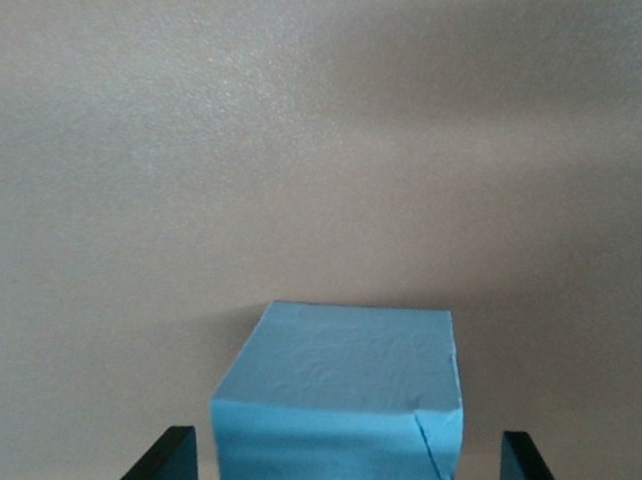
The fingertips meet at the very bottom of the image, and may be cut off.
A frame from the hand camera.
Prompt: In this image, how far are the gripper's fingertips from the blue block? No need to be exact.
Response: ~6 cm

